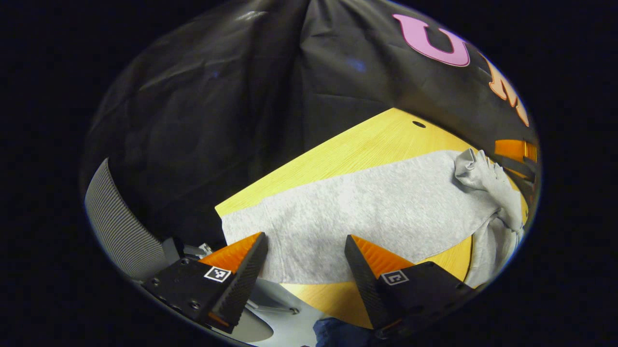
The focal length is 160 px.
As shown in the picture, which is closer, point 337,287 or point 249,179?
point 337,287

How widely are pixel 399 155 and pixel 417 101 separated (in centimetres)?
43.8

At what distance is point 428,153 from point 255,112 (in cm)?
48.4

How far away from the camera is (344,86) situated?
522 mm

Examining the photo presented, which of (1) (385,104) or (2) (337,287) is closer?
(2) (337,287)

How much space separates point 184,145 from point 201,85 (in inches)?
6.45

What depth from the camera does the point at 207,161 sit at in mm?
342

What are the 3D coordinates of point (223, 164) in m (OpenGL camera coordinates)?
(-0.245, 0.040, -0.393)

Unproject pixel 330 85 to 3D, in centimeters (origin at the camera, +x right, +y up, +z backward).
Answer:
(8.7, 43.1, -53.4)

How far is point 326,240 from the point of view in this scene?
15.0 centimetres

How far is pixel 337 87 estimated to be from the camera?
0.535m

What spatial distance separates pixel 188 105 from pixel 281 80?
0.350 m

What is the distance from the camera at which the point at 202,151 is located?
1.039 feet

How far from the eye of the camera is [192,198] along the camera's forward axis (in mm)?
333

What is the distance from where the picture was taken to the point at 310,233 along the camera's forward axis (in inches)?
6.21

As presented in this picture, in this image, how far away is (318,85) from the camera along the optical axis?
1.794 feet

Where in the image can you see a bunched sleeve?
(483, 176)

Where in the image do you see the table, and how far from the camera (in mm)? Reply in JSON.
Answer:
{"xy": [376, 140], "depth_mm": 296}

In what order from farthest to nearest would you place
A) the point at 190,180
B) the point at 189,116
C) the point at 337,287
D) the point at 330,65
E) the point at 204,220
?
1. the point at 330,65
2. the point at 204,220
3. the point at 190,180
4. the point at 189,116
5. the point at 337,287
